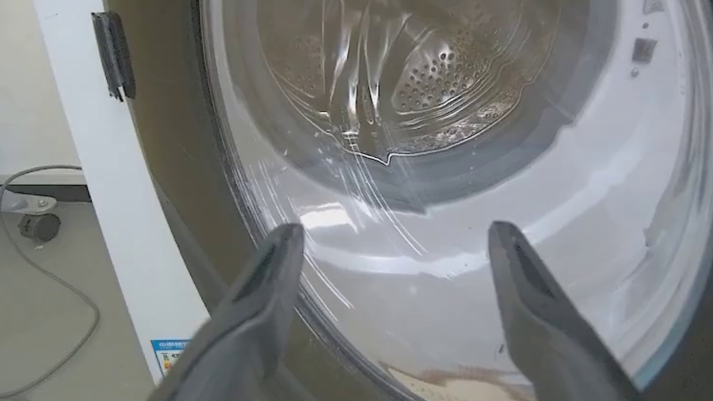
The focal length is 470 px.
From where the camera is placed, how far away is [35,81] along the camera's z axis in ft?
3.02

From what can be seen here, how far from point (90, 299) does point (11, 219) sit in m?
0.32

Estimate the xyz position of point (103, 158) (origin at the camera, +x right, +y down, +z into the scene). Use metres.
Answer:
(-0.221, -0.037, 0.427)

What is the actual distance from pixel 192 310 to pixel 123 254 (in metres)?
0.09

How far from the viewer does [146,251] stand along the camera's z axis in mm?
484

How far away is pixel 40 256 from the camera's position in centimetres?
91.3

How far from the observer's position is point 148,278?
50.3 centimetres

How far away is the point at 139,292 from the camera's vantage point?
51.3 cm

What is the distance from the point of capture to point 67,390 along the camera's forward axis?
66.2 centimetres

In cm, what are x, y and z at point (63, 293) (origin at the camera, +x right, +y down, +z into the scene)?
(-49.7, 15.8, 82.7)

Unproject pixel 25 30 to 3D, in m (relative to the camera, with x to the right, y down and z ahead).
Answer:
(-0.589, -0.303, 0.869)

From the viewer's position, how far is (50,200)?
3.134 ft

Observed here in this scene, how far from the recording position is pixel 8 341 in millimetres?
742

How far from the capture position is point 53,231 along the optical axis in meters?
0.96
